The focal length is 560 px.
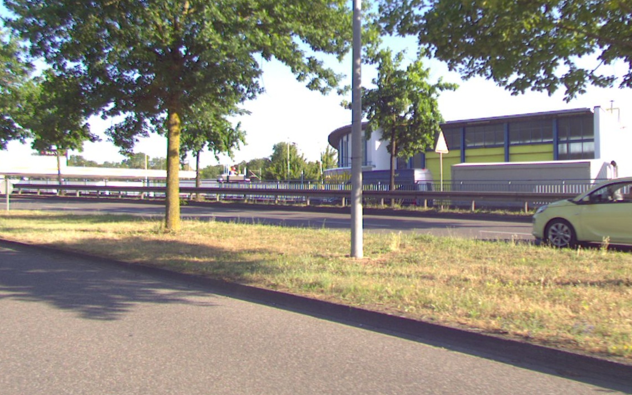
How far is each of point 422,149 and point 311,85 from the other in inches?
429

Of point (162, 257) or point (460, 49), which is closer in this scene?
point (460, 49)

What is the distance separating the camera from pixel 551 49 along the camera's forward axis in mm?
6131

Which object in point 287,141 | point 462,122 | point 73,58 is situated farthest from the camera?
point 287,141

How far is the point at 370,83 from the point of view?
21.4m

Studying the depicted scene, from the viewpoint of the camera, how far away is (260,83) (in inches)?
482

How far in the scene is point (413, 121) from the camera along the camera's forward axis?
69.0 ft

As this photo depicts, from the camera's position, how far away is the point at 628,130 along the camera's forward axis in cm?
3440

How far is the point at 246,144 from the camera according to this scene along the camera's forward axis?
30176 mm

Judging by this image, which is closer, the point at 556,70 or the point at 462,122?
the point at 556,70

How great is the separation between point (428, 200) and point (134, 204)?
17528mm

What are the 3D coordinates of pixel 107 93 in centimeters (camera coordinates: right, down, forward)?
(-498, -246, 1411)

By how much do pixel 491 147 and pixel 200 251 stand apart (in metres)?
26.9

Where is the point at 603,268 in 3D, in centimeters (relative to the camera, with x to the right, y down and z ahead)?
(403, 97, 738)

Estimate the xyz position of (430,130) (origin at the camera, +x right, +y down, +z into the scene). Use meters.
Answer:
(4.44, -2.50, 20.90)

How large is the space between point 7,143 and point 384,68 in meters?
14.4

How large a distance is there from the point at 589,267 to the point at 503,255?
1.73 m

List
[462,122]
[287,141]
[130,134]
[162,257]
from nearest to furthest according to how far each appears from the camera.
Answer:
[162,257] → [130,134] → [462,122] → [287,141]

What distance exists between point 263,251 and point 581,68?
6.68m

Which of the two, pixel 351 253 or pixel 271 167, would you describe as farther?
pixel 271 167

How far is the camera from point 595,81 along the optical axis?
675 cm

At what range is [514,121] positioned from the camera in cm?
3253

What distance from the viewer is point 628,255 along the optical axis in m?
8.34
